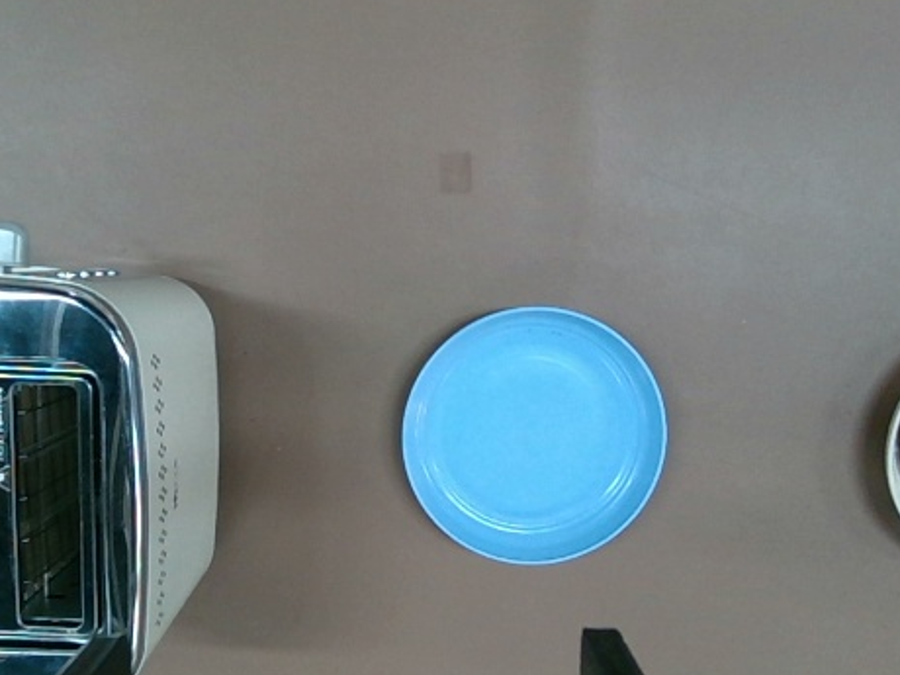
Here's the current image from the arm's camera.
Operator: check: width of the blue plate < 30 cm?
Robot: Yes
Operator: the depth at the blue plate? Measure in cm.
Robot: Around 58.7 cm
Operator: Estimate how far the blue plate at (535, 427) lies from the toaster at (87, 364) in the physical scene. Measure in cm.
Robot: Around 33.0 cm
